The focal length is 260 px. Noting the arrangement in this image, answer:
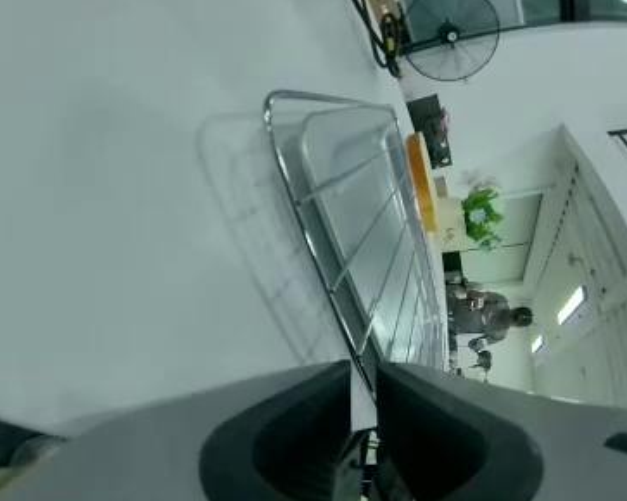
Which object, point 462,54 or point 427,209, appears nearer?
point 427,209

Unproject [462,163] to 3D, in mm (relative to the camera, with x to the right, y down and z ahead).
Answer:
(1867, -1125, 2867)

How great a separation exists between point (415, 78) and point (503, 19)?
113.6 centimetres

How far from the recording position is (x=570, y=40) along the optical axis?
1279mm

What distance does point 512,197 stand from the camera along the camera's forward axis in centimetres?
307.8

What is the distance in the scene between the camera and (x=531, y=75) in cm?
173.3

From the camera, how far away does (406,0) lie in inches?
69.16

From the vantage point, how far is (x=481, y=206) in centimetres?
45.5

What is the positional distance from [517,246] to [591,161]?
108.50 inches

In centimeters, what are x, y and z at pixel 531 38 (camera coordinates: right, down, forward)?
(194.6, -201.9, 146.8)

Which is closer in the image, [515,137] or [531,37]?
[531,37]

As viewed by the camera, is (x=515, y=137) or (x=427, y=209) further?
(x=515, y=137)

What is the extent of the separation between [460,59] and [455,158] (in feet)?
4.040

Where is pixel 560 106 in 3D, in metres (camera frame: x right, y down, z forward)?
(2.645, -1.608, 1.830)

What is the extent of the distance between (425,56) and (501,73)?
81.4cm

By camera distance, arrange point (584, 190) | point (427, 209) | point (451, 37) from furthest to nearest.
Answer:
point (584, 190)
point (451, 37)
point (427, 209)

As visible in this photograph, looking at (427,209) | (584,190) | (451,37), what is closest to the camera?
(427,209)

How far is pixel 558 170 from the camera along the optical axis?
8.023ft

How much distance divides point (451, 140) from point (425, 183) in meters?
3.033

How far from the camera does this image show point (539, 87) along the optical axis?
1784 mm

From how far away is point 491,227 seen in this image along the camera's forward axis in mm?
458

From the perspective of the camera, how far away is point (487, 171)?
284.9 cm

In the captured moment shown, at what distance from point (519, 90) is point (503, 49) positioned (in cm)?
50.2
